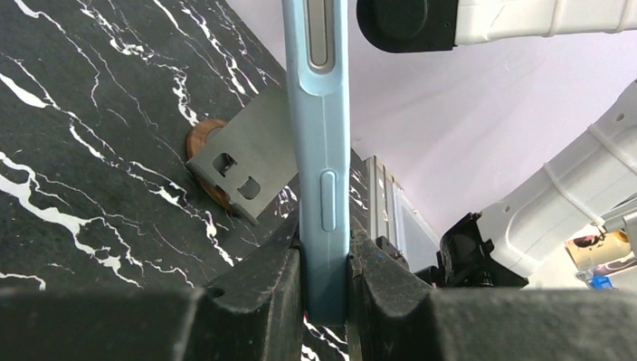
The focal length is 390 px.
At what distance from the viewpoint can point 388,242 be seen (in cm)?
53.8

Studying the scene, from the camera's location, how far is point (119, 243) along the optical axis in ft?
0.745

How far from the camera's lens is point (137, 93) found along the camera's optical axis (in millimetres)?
298

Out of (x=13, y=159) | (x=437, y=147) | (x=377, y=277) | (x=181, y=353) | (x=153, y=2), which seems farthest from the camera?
(x=437, y=147)

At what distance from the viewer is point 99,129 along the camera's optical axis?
0.837 ft

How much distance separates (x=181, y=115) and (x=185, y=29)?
0.123 metres

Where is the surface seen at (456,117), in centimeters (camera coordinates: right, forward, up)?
(22.6, 63.1, 10.3)

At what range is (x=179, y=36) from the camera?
0.383 m

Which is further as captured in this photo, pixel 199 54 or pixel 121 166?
pixel 199 54

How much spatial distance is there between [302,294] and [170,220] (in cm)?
18.6

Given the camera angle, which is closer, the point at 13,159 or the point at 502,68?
the point at 13,159

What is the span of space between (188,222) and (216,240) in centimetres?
2.6

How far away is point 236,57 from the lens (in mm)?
460

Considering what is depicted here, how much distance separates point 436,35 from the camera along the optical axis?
0.257 meters

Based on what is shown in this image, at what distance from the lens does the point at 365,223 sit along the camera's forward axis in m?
0.525

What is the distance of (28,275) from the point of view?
0.601 feet

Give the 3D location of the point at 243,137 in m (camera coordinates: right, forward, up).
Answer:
(-0.058, 0.305, 0.034)

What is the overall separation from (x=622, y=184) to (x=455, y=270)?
0.167 m

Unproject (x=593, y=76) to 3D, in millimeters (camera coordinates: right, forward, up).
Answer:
(416, 572, 158)

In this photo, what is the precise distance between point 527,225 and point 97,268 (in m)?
0.343

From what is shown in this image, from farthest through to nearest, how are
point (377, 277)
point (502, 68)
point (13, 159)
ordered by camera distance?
point (502, 68)
point (13, 159)
point (377, 277)

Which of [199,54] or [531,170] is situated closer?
[199,54]

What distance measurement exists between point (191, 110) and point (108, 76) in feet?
0.239
